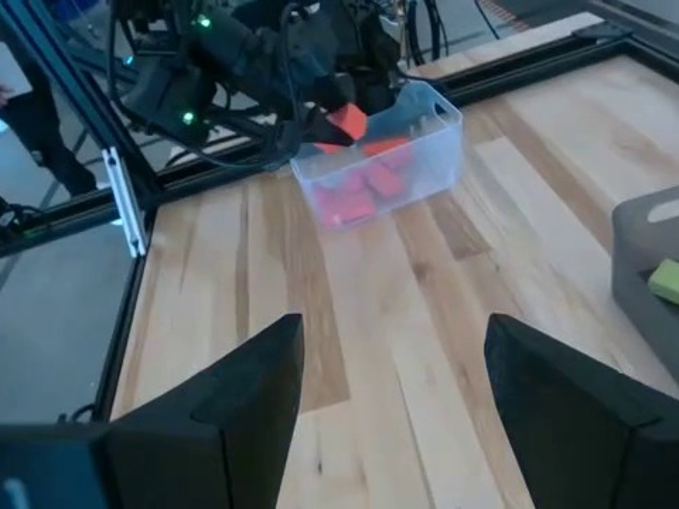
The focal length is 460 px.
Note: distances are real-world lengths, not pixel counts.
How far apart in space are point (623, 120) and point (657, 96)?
0.066 metres

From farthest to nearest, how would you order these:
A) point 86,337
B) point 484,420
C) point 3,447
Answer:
point 86,337, point 484,420, point 3,447

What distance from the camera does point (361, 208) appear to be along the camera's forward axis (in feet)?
1.738

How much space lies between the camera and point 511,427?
0.298 feet

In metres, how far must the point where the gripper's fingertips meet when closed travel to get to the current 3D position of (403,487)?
0.263

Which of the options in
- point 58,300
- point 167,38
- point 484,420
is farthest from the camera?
point 58,300

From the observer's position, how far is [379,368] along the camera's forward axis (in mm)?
398

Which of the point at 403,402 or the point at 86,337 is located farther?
the point at 86,337

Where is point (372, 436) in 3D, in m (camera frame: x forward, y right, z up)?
(0.356, 0.026, -0.142)

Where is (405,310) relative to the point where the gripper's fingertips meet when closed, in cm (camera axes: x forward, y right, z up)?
(32.6, 4.9, -3.4)

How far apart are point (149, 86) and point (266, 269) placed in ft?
0.730

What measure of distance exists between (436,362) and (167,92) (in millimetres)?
335

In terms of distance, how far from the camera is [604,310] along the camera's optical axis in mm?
376

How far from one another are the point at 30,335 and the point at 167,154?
1577 millimetres

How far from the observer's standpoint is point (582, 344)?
36.1 centimetres

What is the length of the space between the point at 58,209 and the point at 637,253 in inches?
31.12

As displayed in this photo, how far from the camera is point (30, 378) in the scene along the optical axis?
1.731 metres

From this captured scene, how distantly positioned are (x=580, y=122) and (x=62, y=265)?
2314 mm

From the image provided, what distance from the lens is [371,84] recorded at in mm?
607

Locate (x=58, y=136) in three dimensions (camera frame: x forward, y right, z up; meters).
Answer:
(2.267, -1.372, 0.578)

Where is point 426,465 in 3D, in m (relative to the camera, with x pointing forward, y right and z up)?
(0.330, 0.063, -0.154)

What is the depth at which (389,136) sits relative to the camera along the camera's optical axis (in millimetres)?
629

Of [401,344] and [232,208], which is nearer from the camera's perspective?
[401,344]

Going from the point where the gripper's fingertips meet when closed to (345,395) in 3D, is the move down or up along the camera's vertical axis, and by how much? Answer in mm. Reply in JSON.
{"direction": "down", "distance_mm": 101}

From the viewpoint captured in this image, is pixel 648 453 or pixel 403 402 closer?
pixel 648 453

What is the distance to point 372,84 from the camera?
607 mm

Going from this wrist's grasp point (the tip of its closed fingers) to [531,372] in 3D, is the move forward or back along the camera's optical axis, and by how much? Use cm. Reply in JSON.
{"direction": "back", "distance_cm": 2.7}
